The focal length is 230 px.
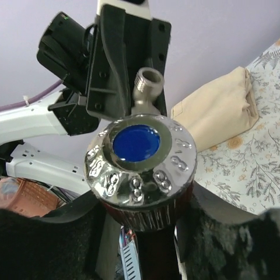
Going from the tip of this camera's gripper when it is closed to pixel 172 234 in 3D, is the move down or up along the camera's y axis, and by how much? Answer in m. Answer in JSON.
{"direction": "down", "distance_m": 0.023}

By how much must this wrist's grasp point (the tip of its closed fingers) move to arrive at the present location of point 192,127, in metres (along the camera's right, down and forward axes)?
(0.134, -0.053, 0.447)

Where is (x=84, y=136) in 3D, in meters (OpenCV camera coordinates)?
(-0.184, -0.012, 0.775)

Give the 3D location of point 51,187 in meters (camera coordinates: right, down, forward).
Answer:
(-0.304, 0.164, 0.796)

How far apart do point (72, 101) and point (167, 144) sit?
27.7cm

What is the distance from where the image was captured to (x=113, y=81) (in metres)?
0.205

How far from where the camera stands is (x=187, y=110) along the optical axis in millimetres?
676

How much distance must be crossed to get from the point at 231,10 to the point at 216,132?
430mm

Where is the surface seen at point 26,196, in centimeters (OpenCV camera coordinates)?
(-40.5, 20.2, 82.7)

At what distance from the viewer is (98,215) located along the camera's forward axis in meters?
0.079

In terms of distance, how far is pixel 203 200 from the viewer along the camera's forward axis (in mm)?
87

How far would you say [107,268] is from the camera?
87mm

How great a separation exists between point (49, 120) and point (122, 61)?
215 millimetres

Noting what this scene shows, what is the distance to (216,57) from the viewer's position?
0.754 meters

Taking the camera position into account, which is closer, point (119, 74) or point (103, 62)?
point (119, 74)

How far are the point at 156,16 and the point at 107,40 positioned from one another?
1.808ft

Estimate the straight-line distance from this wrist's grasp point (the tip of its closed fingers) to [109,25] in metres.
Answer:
0.136

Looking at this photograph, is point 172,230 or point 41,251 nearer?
point 41,251

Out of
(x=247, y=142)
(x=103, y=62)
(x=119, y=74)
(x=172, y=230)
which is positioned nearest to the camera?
(x=172, y=230)

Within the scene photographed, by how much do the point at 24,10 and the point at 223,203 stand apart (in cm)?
71.0

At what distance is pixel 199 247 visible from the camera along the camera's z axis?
66 mm

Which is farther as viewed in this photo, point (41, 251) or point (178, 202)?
point (178, 202)

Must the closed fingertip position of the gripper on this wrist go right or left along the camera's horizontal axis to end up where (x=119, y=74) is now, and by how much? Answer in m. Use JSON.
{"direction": "left", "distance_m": 0.022}

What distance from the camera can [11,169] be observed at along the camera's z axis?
0.456 metres

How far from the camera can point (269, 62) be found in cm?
65.6

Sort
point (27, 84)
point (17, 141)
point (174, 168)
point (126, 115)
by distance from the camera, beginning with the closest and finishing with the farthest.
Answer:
point (174, 168) < point (126, 115) < point (17, 141) < point (27, 84)

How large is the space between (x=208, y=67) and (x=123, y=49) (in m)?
0.637
